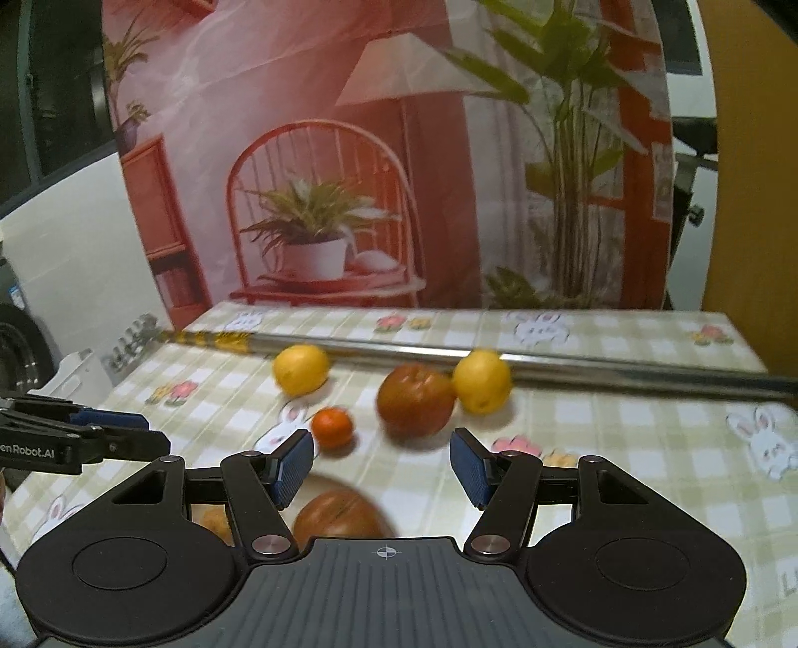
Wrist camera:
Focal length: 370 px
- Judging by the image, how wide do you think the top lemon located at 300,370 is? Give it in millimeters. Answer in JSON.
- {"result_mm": 62}
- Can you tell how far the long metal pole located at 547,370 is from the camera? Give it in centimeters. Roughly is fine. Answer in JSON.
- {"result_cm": 35}
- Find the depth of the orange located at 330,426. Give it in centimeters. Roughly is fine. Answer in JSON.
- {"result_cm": 32}
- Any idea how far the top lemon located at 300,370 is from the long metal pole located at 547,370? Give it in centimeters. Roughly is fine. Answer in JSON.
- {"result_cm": 26}
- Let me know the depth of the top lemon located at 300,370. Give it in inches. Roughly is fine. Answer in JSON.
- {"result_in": 15}
